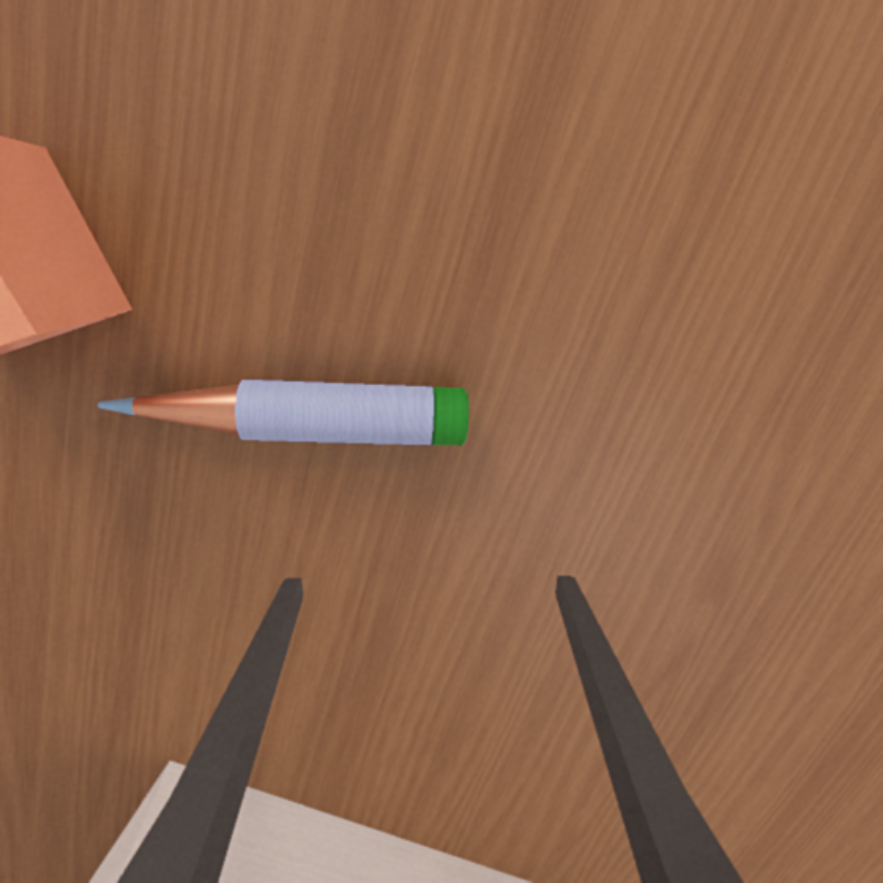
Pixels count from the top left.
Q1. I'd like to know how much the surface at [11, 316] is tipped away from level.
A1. ~2°

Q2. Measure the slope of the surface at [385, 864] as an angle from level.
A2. ~90°

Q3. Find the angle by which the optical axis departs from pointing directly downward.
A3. ~22°

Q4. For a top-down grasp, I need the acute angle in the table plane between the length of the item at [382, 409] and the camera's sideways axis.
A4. ~4°

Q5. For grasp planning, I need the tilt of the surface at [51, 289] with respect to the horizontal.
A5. ~90°

